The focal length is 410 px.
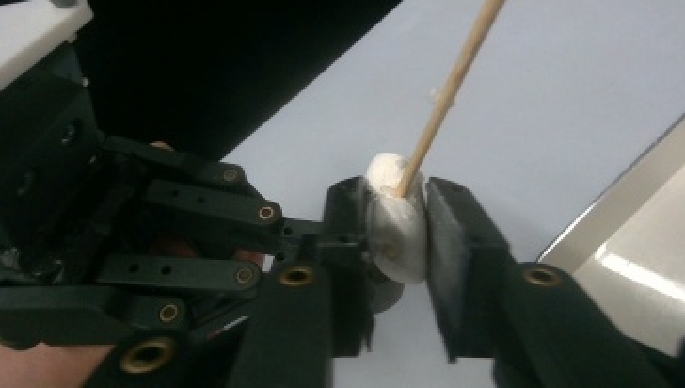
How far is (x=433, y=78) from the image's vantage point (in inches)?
13.00

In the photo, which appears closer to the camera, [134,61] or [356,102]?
[356,102]

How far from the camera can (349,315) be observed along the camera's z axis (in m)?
0.08

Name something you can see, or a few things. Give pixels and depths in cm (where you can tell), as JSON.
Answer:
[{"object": "marshmallow", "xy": [396, 228], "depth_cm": 10.1}, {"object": "wooden skewer", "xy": [456, 70]}]

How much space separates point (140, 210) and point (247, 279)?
4.8 centimetres

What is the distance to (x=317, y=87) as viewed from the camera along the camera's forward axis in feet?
1.43

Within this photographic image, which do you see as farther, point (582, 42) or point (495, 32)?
point (495, 32)

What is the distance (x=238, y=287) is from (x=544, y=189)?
0.545ft

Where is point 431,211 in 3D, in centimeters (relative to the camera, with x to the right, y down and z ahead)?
(2.2, 0.4, 10.2)

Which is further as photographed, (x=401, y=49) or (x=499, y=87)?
(x=401, y=49)

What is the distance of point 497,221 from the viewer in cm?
21.6

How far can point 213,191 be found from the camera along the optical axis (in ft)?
0.49

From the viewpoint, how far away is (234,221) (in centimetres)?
14.2

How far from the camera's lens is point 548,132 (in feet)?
0.77

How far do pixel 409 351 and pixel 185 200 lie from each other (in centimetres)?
12.7

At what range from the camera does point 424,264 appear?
106mm

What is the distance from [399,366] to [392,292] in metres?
0.09

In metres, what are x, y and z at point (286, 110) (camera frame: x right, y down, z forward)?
(-0.059, -0.090, 0.440)
